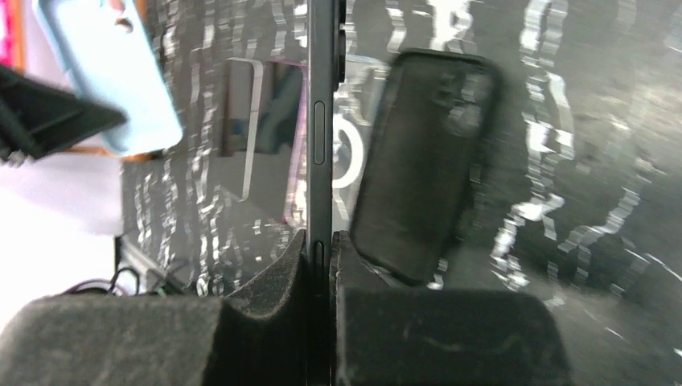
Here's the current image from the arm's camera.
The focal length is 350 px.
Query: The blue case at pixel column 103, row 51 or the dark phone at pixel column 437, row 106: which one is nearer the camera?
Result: The dark phone.
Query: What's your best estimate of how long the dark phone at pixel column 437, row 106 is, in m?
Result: 0.150 m.
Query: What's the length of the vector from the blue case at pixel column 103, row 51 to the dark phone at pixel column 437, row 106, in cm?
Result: 30.8 cm.
